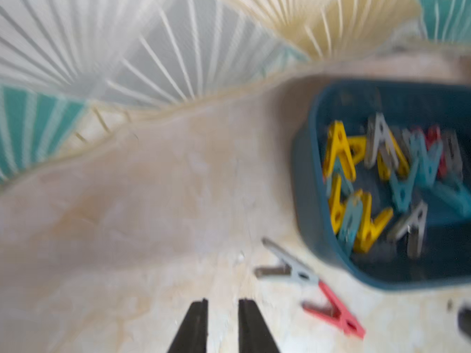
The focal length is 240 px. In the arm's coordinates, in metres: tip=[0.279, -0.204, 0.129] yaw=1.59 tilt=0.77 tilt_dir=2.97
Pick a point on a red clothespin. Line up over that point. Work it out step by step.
Red clothespin: pixel (338, 317)
Spot straight below the gripper: (195, 281)
Gap right in the image ≈ 0.126 m
Gap up in the image ≈ -0.029 m
Image right, in the arm's axes = (cos(yaw), sin(yaw)) = (cos(1.59), sin(1.59)) = (-0.019, 1.000)
Image up, in the arm's axes = (-sin(yaw), cos(yaw)) = (-1.000, -0.019)
Move = gap right · image right + gap up · image up = 0.126 · (-0.019, 1.000) + (-0.029) · (-1.000, -0.019) = (0.027, 0.127) m
New position = tip + move = (0.279, -0.204) + (0.027, 0.127) = (0.306, -0.077) m
Distance to move = √(0.027² + 0.127²) = 0.130 m
Already lined up (within 0.02 m)? 0.130 ≥ 0.02, so no
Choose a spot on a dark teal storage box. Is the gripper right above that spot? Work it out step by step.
Dark teal storage box: pixel (420, 107)
Spot straight below the gripper: (195, 281)
Gap right in the image ≈ 0.227 m
Gap up in the image ≈ 0.159 m
Image right, in the arm's axes = (cos(yaw), sin(yaw)) = (cos(1.59), sin(1.59)) = (-0.019, 1.000)
Image up, in the arm's axes = (-sin(yaw), cos(yaw)) = (-1.000, -0.019)
Move = gap right · image right + gap up · image up = 0.227 · (-0.019, 1.000) + 0.159 · (-1.000, -0.019) = (-0.163, 0.224) m
New position = tip + move = (0.279, -0.204) + (-0.163, 0.224) = (0.116, 0.020) m
Distance to move = √((-0.163)² + 0.224²) = 0.277 m
Lined up (within 0.02 m)? 0.277 ≥ 0.02, so no
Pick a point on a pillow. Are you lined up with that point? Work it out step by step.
Pillow: pixel (42, 57)
Spot straight below the gripper: (195, 281)
Gap right in the image ≈ -0.082 m
Gap up in the image ≈ 0.101 m
Image right, in the arm's axes = (cos(yaw), sin(yaw)) = (cos(1.59), sin(1.59)) = (-0.019, 1.000)
Image up, in the arm's axes = (-sin(yaw), cos(yaw)) = (-1.000, -0.019)
Move = gap right · image right + gap up · image up = -0.082 · (-0.019, 1.000) + 0.101 · (-1.000, -0.019) = (-0.099, -0.084) m
New position = tip + move = (0.279, -0.204) + (-0.099, -0.084) = (0.180, -0.288) m
Distance to move = √((-0.099)² + (-0.084)²) = 0.130 m
Lined up (within 0.02 m)? 0.130 ≥ 0.02, so no
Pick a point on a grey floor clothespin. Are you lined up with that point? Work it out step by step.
Grey floor clothespin: pixel (411, 226)
Spot straight below the gripper: (195, 281)
Gap right in the image ≈ 0.219 m
Gap up in the image ≈ 0.046 m
Image right, in the arm's axes = (cos(yaw), sin(yaw)) = (cos(1.59), sin(1.59)) = (-0.019, 1.000)
Image up, in the arm's axes = (-sin(yaw), cos(yaw)) = (-1.000, -0.019)
Move = gap right · image right + gap up · image up = 0.219 · (-0.019, 1.000) + 0.046 · (-1.000, -0.019) = (-0.050, 0.218) m
New position = tip + move = (0.279, -0.204) + (-0.050, 0.218) = (0.229, 0.014) m
Distance to move = √((-0.050)² + 0.218²) = 0.224 m
Lined up (within 0.02 m)? 0.224 ≥ 0.02, so no
